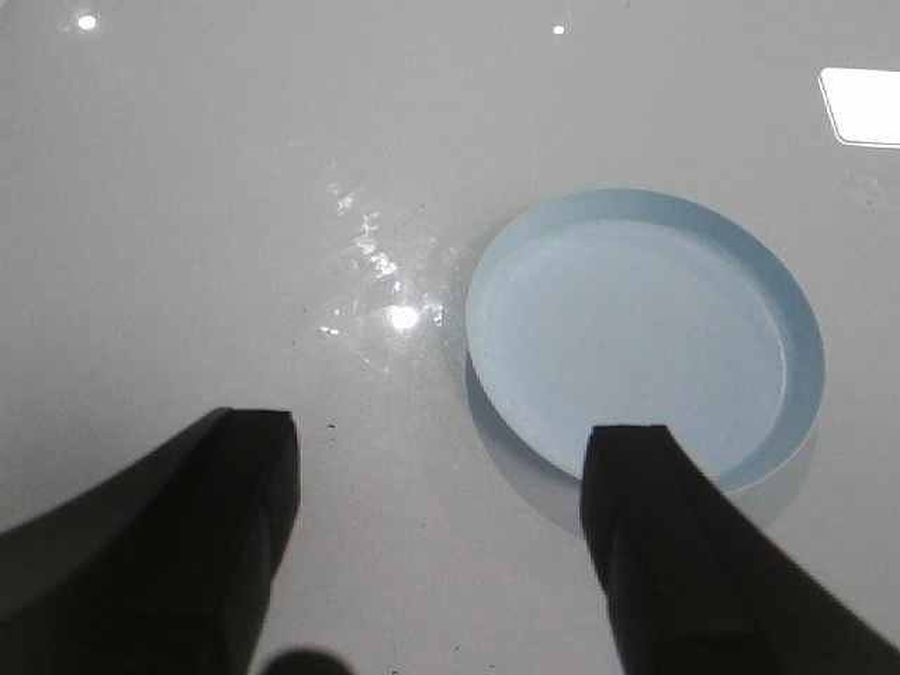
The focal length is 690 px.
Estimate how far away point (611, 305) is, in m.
0.390
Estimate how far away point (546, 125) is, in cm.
46.1
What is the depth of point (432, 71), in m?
0.485
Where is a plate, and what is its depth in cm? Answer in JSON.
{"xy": [623, 305], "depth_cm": 39.0}
